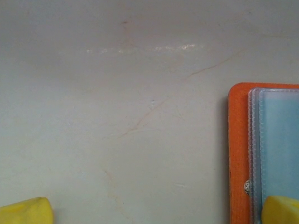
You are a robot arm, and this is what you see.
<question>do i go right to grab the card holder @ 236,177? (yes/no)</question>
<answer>Yes.</answer>
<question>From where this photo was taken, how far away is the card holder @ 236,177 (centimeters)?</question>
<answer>10.5 cm.</answer>
